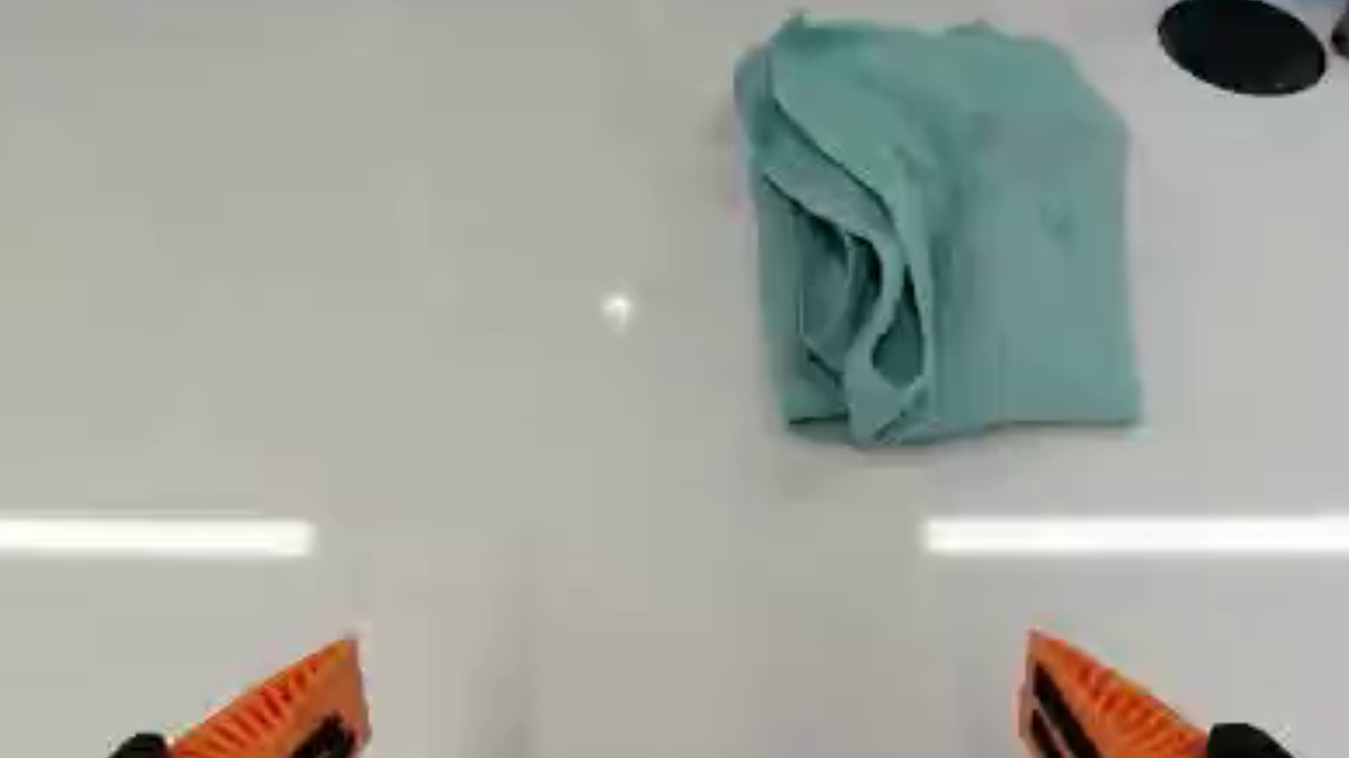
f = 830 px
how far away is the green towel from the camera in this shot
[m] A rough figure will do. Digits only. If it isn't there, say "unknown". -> 0.36
